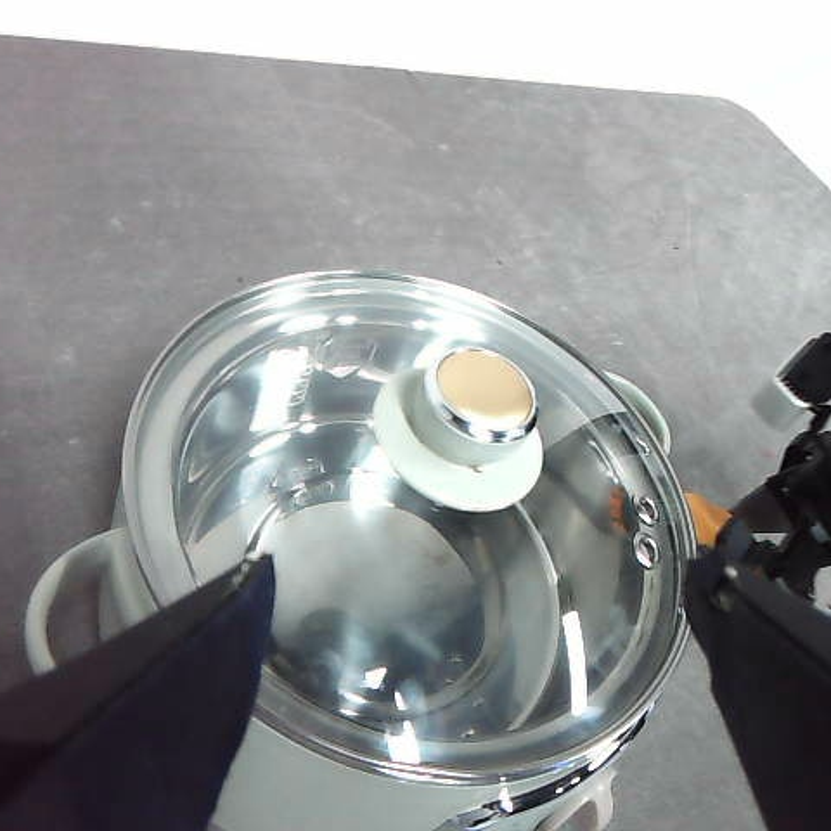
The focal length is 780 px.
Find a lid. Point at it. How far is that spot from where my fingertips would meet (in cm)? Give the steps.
Where the fingertips would meet: at (483, 575), depth ≈ 13.3 cm
Lid: at (419, 610), depth ≈ 42.0 cm
Forward = object depth − fingertip depth = 42.0 − 13.3 = 28.7 cm
Right of the fingertips ≈ -3.4 cm
Down from the fingertips ≈ 7.7 cm
Total distance = √(forward² + right² + down²) = √(28.7² + (-3.4)² + 7.7²) = 29.9 cm
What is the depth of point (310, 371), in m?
0.380
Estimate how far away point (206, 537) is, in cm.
34.0
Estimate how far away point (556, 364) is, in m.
0.410
